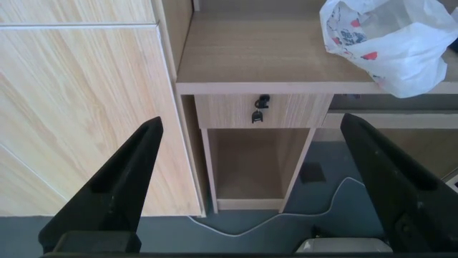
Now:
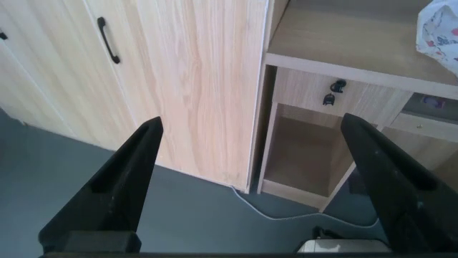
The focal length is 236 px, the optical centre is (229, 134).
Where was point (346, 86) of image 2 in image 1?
[270, 100]
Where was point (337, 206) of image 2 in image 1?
[294, 202]
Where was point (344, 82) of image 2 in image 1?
[267, 96]
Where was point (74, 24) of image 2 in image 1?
out of view
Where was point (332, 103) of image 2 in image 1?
[261, 119]
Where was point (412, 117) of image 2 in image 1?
[338, 114]
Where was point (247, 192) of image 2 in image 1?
[204, 216]
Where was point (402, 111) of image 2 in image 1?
[329, 111]
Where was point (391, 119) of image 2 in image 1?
[321, 120]
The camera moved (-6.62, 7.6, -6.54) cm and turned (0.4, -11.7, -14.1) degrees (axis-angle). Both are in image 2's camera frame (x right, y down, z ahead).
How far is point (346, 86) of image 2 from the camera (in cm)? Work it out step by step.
Match in image 1: (270, 100)
Lens distortion: small
With the camera's turn undone = (270, 100) rotated by (-0.4, 11.7, 14.1) degrees = (329, 117)
Disparity in y = 117 - 86 = 31 px
Pixels from centre = 117 - 134 = -17 px
Depth = (focal length · move down - pixels from centre · move ahead) / disparity = (236 · 7.6 - (-17) · (-6.54)) / 31 = (1793.6 - 111.18) / 31 = 1682.42 / 31 = 54.3 cm
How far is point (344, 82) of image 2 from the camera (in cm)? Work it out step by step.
Match in image 1: (267, 96)
Lens distortion: small
With the camera's turn undone = (267, 96) rotated by (-0.4, 11.7, 14.1) degrees = (327, 113)
Disparity in y = 113 - 82 = 31 px
Pixels from centre = 113 - 134 = -21 px
Depth = (focal length · move down - pixels from centre · move ahead) / disparity = (236 · 7.6 - (-21) · (-6.54)) / 31 = (1793.6 - 137.34) / 31 = 1656.26 / 31 = 53.4 cm
